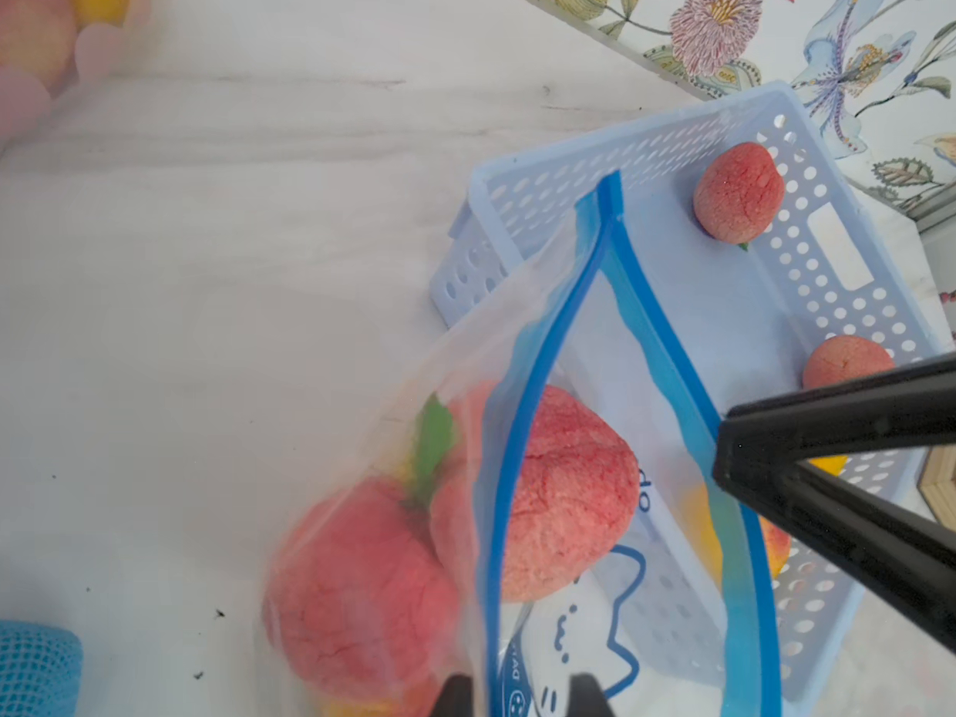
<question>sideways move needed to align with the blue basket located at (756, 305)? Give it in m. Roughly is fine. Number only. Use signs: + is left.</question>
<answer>-0.19</answer>
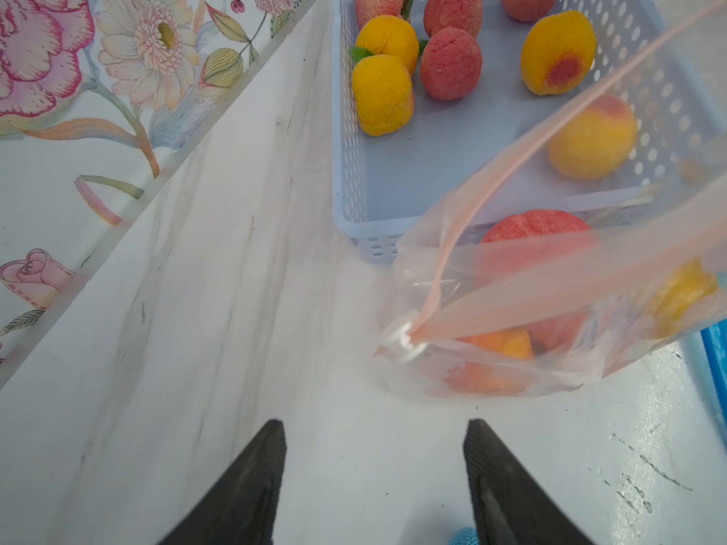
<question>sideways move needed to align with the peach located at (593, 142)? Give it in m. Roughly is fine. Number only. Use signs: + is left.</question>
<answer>-0.17</answer>
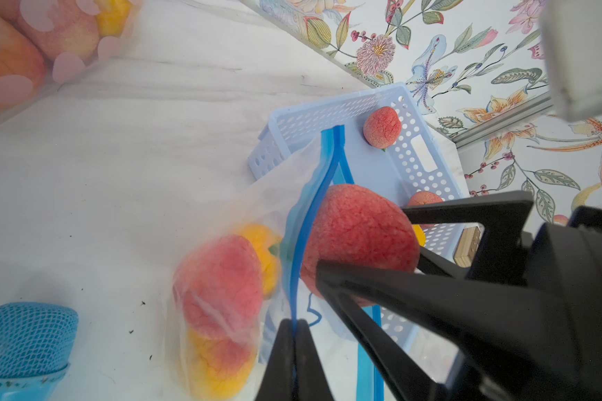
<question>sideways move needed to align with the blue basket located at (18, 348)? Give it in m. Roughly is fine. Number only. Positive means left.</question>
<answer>+0.14</answer>
